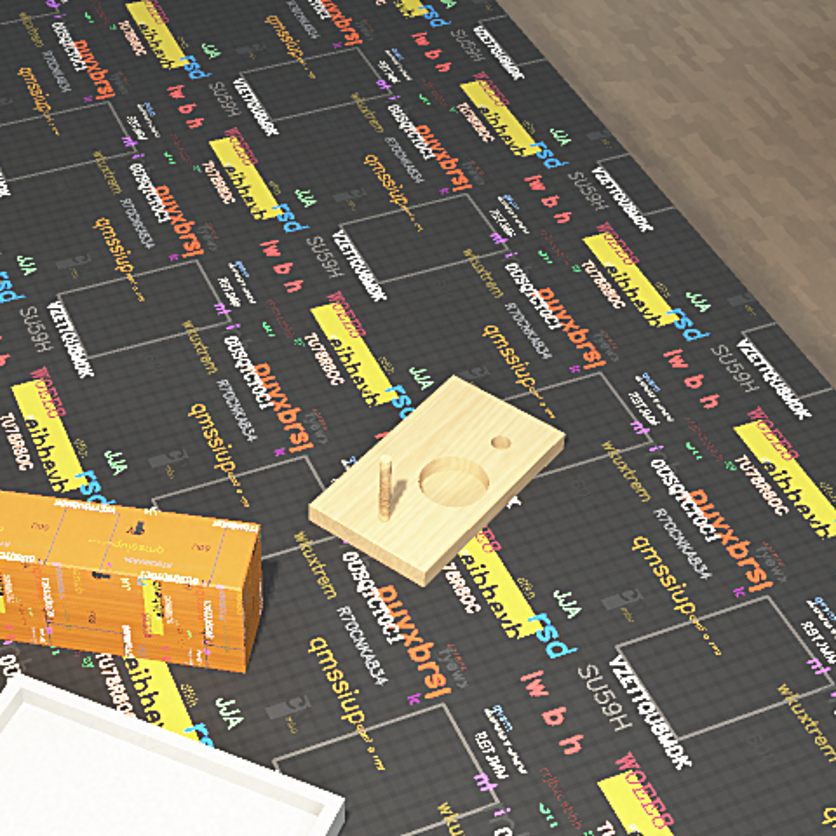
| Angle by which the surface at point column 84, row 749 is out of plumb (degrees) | 90 |
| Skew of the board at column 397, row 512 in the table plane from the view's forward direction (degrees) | 35 |
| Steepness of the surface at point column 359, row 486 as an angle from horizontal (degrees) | 0 |
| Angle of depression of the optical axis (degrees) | 44 |
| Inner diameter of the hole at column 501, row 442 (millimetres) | 10 |
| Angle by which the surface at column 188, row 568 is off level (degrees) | 0 |
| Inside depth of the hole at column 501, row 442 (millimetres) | 8 |
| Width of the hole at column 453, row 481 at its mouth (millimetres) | 35 |
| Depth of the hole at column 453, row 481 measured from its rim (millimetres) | 10 |
